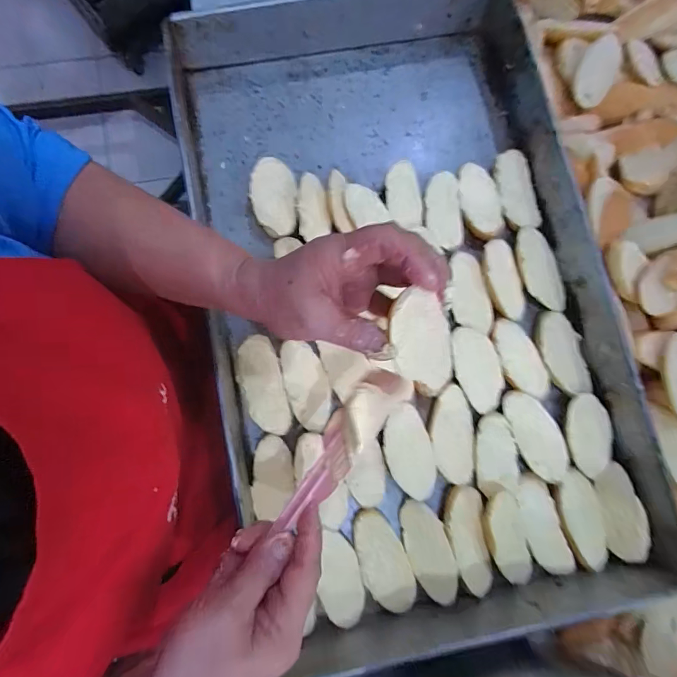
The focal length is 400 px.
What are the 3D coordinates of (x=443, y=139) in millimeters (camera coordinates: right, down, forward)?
(120, -230, 469)

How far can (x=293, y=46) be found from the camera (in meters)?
0.444

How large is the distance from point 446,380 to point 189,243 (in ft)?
0.877

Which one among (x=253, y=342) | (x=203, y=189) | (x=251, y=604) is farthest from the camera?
(x=203, y=189)

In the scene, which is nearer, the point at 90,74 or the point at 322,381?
the point at 322,381

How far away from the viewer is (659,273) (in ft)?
1.265

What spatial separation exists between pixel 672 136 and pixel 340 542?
0.554 metres

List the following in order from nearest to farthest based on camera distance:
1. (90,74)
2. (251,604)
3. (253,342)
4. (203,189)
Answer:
(251,604)
(253,342)
(203,189)
(90,74)

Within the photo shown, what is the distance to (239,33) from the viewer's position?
0.412 metres

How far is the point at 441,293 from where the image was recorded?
234 mm

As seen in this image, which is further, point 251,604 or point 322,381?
point 322,381

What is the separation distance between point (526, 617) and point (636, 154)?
0.476 metres

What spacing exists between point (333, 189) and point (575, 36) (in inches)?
12.66

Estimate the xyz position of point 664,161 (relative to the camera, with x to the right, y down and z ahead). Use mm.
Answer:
(352, -192, 455)

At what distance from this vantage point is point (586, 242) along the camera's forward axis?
0.396 meters

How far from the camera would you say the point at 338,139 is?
45.4 centimetres

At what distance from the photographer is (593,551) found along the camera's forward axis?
385 millimetres

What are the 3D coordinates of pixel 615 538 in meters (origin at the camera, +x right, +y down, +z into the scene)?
(0.258, 0.188, 0.387)

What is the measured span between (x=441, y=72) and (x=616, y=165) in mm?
222

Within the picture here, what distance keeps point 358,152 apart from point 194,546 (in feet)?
1.427

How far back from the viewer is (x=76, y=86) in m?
1.254

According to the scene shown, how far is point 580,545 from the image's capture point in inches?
15.08
